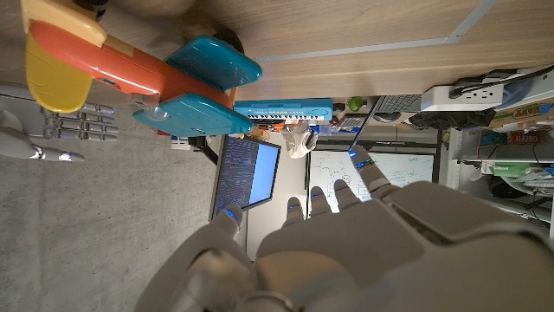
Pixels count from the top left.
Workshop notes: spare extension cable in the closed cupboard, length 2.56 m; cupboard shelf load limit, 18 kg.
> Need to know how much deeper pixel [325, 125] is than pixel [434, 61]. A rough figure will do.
Roughly 74 centimeters.
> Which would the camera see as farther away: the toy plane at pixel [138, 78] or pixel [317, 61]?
Pixel [317, 61].
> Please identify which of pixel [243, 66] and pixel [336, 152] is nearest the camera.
Pixel [243, 66].
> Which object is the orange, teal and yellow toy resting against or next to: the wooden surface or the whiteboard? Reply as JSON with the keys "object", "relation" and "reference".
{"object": "orange, teal and yellow toy", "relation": "next to", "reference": "wooden surface"}
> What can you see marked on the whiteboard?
The whiteboard has handwritten scribbles on it in thin, dark and coloured lines.
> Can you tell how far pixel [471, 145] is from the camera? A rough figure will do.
Roughly 177 centimeters.
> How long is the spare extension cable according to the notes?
2.56 m
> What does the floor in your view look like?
The floor is a plain grey, concrete-like surface.
